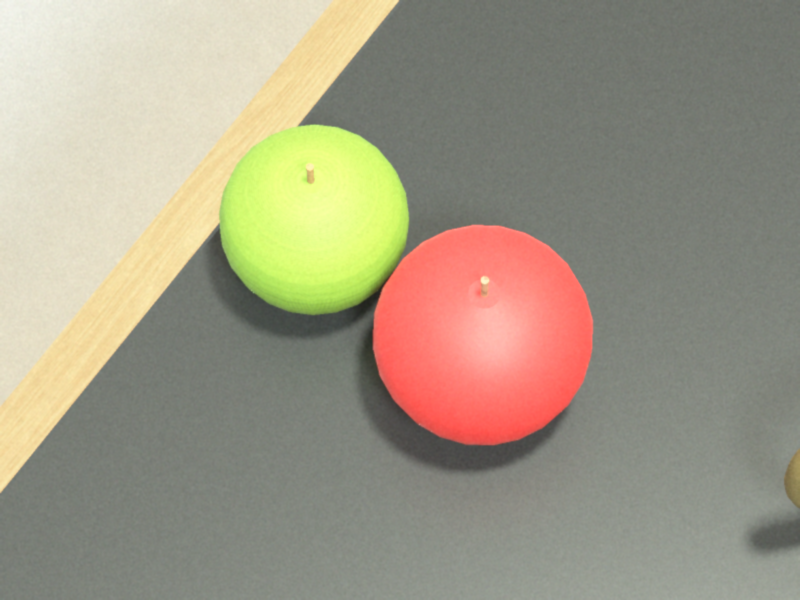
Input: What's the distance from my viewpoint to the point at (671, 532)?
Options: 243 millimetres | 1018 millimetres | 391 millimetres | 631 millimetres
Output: 1018 millimetres
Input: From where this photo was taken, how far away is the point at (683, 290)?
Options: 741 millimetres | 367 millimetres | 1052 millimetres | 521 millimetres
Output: 1052 millimetres
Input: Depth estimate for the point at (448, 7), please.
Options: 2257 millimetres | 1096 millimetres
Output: 1096 millimetres
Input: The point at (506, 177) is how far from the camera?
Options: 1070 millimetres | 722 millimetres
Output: 1070 millimetres
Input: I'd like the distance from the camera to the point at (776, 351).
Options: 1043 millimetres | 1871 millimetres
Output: 1043 millimetres
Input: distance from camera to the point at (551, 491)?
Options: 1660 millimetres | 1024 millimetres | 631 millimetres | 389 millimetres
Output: 1024 millimetres
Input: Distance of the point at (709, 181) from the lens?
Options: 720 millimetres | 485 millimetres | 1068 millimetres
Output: 1068 millimetres
